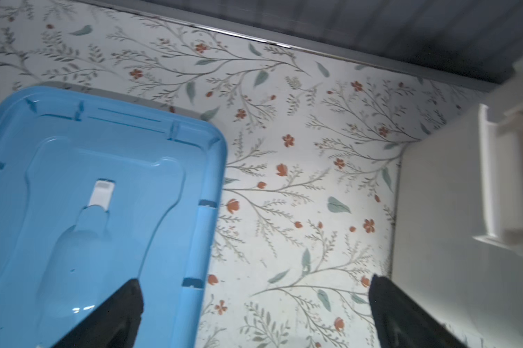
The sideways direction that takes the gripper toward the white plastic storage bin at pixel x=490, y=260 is right.
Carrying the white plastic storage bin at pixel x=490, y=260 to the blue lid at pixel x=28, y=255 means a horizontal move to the left in the frame.
